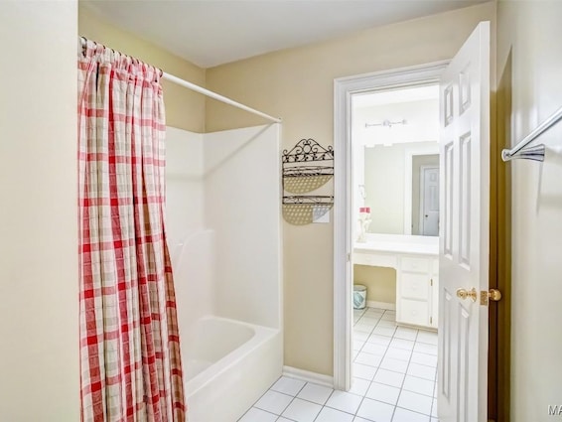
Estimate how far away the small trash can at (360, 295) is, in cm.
380.1
